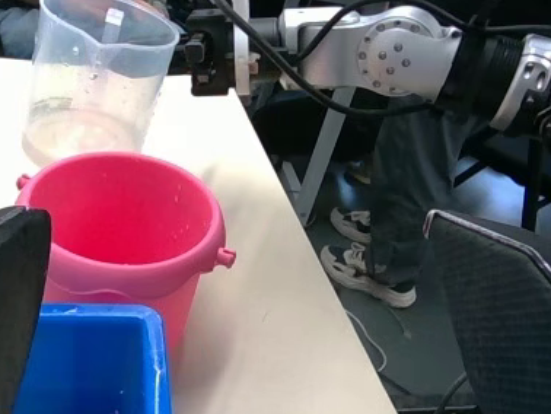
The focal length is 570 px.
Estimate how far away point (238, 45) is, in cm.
41.1
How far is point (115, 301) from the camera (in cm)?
26.0
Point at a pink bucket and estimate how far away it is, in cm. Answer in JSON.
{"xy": [139, 225], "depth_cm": 35.6}
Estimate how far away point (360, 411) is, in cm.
32.6
